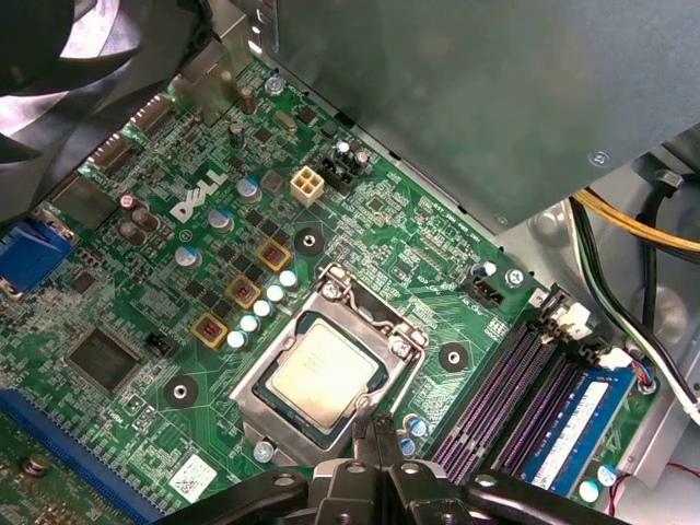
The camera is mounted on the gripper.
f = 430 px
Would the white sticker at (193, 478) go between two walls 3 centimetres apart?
yes
